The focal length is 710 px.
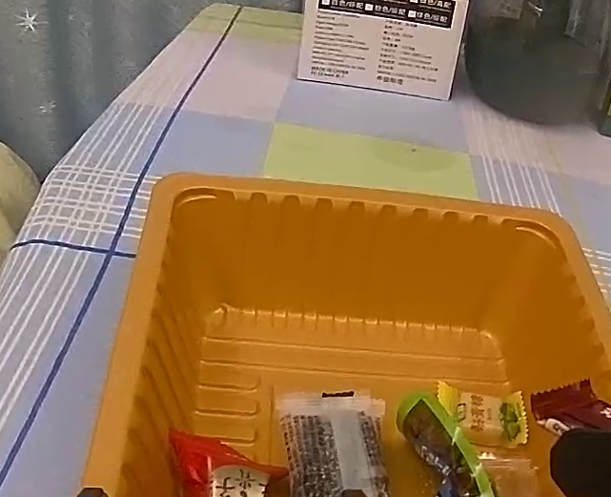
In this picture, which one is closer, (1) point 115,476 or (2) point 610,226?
(1) point 115,476

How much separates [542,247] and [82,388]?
23.6 cm

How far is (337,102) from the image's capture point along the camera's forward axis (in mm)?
565

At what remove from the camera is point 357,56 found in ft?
1.891

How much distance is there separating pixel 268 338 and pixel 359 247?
0.064 metres

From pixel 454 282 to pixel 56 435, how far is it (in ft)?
0.687

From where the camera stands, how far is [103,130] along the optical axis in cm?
49.2

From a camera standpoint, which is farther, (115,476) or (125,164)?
(125,164)

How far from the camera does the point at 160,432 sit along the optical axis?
0.257 meters

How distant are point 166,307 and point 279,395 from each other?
6.2 cm

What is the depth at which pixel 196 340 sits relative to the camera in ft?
1.098

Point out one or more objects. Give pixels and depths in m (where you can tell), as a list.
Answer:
- dark glass jar (548, 23)
- clear black-speckled bar (329, 466)
- orange plastic tray (367, 232): 0.350 m

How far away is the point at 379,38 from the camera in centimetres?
56.5

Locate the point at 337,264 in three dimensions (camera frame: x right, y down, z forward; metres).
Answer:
(0.016, 0.008, 0.357)

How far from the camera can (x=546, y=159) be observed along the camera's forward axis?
538mm

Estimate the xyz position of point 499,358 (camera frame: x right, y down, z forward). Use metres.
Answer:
(0.103, 0.055, 0.361)

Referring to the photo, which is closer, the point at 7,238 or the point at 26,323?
the point at 26,323

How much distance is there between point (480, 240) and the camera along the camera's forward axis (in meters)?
0.354
